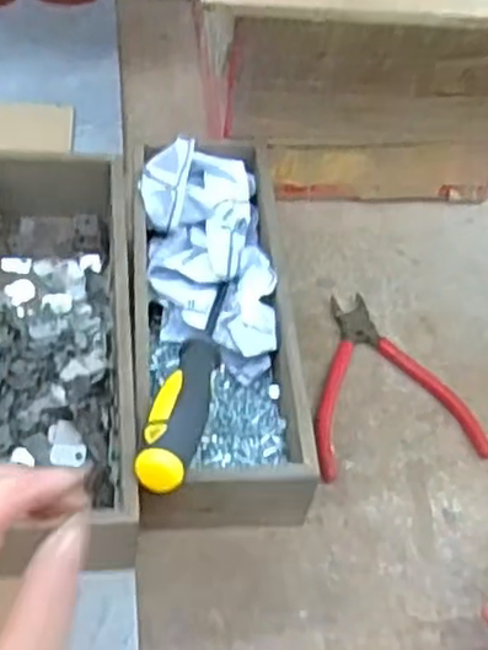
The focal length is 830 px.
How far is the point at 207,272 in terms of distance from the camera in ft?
1.78

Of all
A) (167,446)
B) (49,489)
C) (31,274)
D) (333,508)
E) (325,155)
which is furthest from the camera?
(325,155)

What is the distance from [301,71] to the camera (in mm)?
576

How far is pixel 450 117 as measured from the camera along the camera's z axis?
621 mm

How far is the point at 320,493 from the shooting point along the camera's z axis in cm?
51.0

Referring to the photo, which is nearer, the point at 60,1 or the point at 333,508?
the point at 333,508

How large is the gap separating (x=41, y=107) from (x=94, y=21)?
165 mm

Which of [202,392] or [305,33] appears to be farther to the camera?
[305,33]

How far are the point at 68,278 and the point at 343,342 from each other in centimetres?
19.7

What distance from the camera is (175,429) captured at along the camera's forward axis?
0.43 meters

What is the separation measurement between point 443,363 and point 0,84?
45.1cm

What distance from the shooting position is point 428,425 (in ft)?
1.81

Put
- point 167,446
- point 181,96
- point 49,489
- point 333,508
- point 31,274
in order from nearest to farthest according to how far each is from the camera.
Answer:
1. point 49,489
2. point 167,446
3. point 333,508
4. point 31,274
5. point 181,96

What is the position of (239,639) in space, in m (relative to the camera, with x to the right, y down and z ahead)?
(-0.003, 0.172, 0.453)

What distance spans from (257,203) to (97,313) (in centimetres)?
14.8

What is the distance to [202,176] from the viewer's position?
596 millimetres

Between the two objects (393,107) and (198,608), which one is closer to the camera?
(198,608)

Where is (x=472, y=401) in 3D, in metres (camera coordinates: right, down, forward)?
(0.155, 0.052, 0.572)

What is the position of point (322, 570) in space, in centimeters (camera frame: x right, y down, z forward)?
(4.5, 14.3, 48.2)

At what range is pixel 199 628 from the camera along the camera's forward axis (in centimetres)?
45.4

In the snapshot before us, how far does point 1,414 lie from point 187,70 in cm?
41.0

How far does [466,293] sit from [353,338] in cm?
10.5

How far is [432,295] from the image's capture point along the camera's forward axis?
0.62 m
